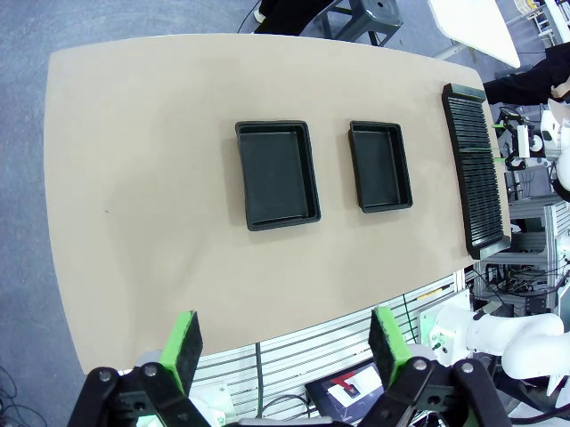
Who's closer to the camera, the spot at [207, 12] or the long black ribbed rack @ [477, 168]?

long black ribbed rack @ [477, 168]

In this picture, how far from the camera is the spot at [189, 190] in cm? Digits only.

52.8

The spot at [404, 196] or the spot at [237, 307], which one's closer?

spot at [237, 307]

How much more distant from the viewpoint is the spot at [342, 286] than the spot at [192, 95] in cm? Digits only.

9.5

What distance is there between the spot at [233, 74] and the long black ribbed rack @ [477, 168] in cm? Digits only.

68.6

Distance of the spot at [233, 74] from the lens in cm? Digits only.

56.3

